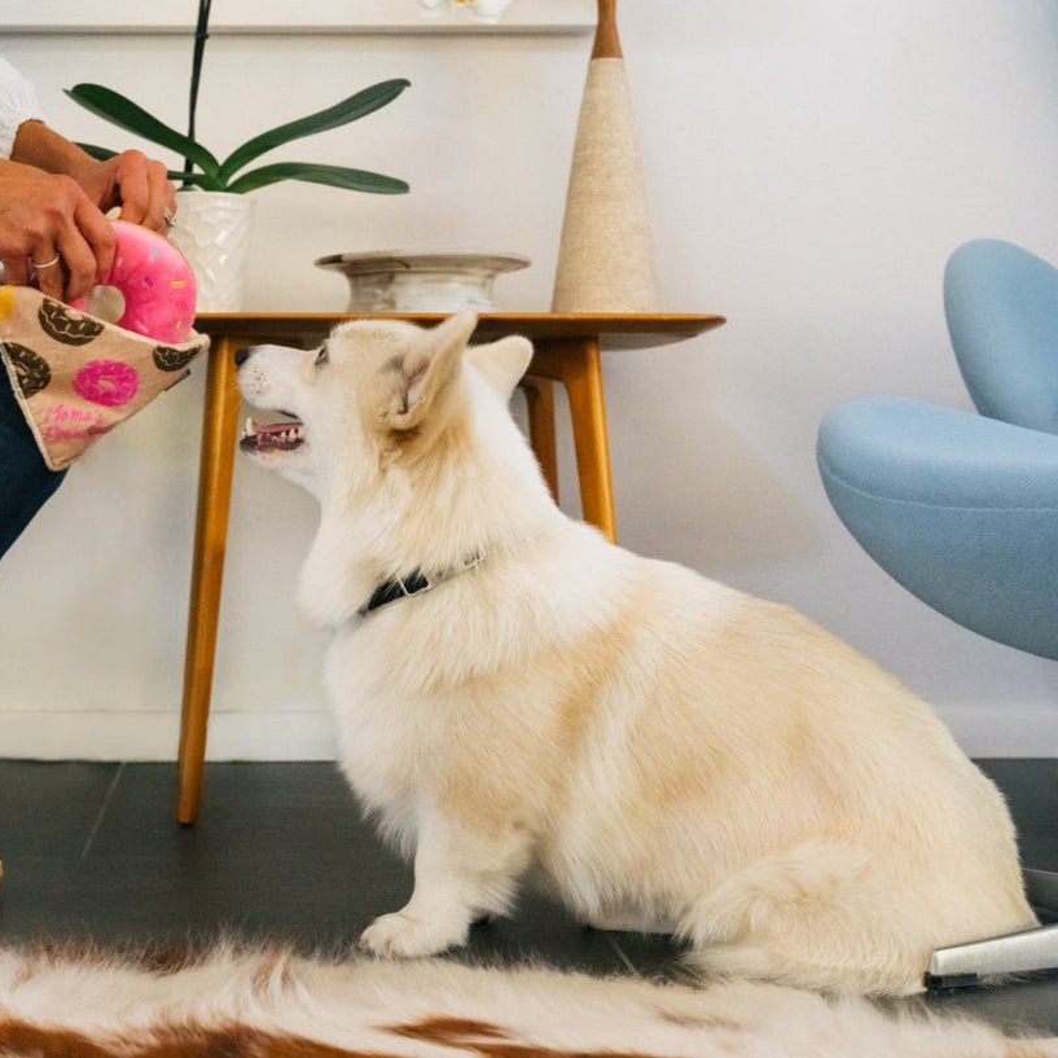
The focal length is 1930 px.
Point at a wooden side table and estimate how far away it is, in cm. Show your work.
Pixel: (222, 429)
Opposite edges: (193, 567), (719, 317)
Size in pixels = √((719 − 193)² + (567 − 317)²) = 582 px
Physical size ≈ 56.2 cm
Distance = focal length × physical size ÷ size in pixels = 1930 × 56.2 ÷ 582 = 186.4 cm
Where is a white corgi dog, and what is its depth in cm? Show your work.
Pixel: (602, 699)
Opposite edges: (244, 394), (927, 957)
Size in pixels = √((927 − 244)² + (957 − 394)²) = 885 px
Physical size ≈ 69.0 cm
Distance = focal length × physical size ÷ size in pixels = 1930 × 69.0 ÷ 885 = 150.5 cm
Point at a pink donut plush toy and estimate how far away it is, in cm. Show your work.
Pixel: (148, 286)
Opposite edges: (114, 222), (176, 343)
Size in pixels = √((176 − 114)² + (343 − 222)²) = 136 px
Physical size ≈ 11.0 cm
Distance = focal length × physical size ÷ size in pixels = 1930 × 11.0 ÷ 136 = 156.1 cm
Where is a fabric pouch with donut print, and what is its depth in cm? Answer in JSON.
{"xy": [78, 369], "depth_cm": 151.5}
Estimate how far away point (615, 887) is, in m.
1.517
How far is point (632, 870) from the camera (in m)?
1.503
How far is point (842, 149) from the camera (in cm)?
212.0
